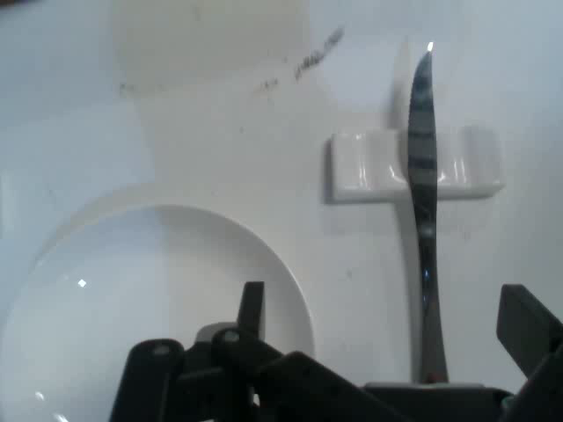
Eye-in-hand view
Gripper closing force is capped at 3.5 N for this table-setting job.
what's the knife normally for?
It's normally used for cutting or spreading food at a meal.
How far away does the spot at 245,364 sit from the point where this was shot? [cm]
approximately 11.9 cm
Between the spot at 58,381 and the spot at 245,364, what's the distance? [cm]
approximately 23.7 cm
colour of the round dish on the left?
White
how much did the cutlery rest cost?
The photo doesn't show its price, so I can't tell.
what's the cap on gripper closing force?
3.5 N
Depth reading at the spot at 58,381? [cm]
approximately 31.2 cm
